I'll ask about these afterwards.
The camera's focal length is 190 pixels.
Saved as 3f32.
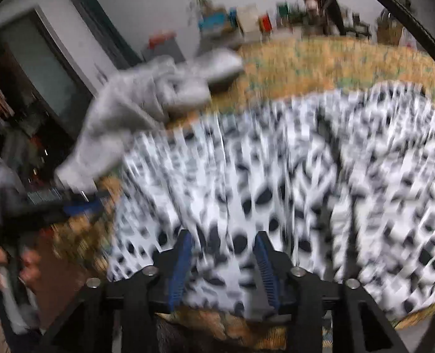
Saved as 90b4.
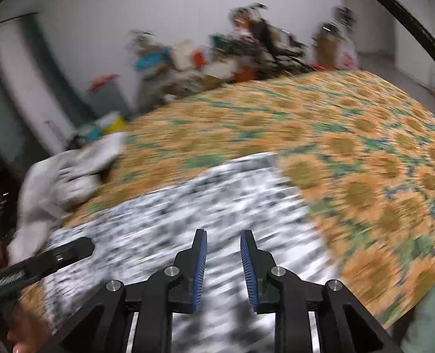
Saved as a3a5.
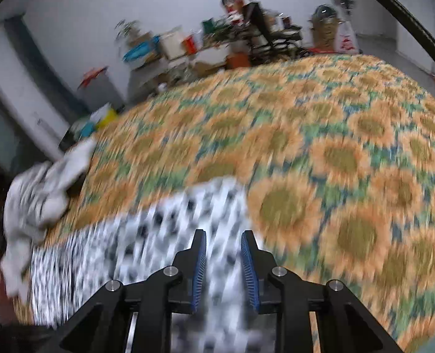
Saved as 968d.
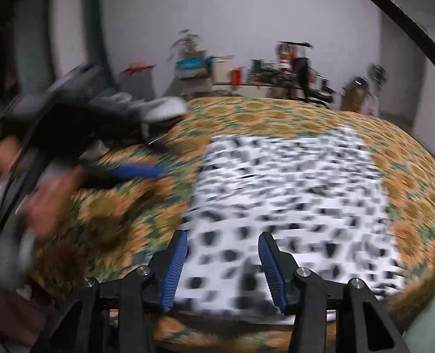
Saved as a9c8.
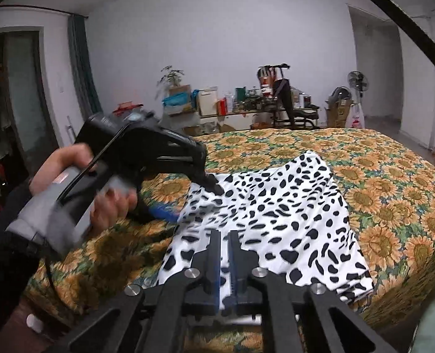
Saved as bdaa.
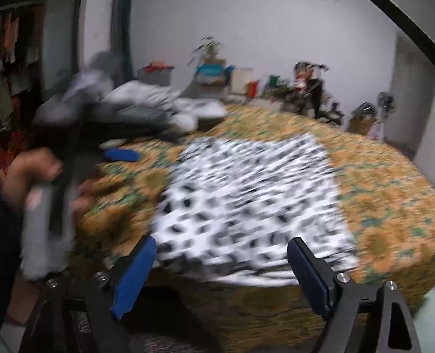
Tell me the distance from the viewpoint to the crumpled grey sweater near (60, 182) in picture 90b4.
About 32.0 cm.
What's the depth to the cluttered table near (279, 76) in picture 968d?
The camera is 173.3 cm from the cluttered table near (279, 76) in picture 968d.
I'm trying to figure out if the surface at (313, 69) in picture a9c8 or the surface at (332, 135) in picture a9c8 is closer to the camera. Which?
The surface at (332, 135) in picture a9c8 is closer to the camera.
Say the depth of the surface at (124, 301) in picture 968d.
Maybe 5.5 cm.
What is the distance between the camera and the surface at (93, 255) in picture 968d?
Its depth is about 17.9 cm.
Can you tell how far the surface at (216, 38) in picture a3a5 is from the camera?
176.2 cm from the camera.
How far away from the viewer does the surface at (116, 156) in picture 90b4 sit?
Its depth is about 37.2 cm.
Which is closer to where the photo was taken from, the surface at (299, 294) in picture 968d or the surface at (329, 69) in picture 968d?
Closer: the surface at (299, 294) in picture 968d
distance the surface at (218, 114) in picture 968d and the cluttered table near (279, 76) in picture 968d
I get 170.5 cm.
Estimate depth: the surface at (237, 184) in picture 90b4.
Maybe 24.4 cm.
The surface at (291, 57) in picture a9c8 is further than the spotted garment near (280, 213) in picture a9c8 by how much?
It's 192.4 cm deeper.
